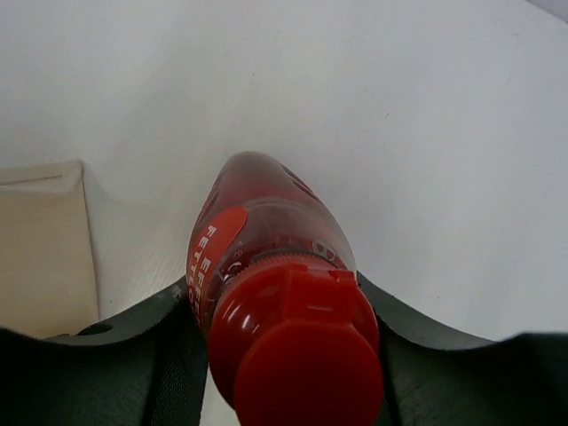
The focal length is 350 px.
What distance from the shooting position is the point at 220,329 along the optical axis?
2.91 inches

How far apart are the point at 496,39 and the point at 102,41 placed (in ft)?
1.005

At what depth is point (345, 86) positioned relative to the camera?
26.5 cm

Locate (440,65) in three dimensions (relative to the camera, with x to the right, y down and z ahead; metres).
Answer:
(0.125, -0.120, 0.274)

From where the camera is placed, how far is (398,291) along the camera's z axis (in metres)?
0.263

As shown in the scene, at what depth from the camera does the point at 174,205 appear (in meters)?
0.249

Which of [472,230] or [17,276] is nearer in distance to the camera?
[17,276]

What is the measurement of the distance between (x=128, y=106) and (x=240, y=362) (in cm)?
23.1

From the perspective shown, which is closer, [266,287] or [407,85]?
[266,287]

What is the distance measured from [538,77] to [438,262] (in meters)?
0.175

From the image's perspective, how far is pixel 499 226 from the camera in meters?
0.274

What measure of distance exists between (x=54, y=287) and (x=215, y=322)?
20.8cm

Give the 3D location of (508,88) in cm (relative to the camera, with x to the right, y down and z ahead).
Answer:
(18.3, -10.4, 28.0)

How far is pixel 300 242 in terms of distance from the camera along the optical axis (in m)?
0.094

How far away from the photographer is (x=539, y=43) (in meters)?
0.284

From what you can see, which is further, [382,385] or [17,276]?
[17,276]

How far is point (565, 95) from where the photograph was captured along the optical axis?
28.5 centimetres

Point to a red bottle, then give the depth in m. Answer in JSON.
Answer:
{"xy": [266, 240], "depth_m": 0.094}
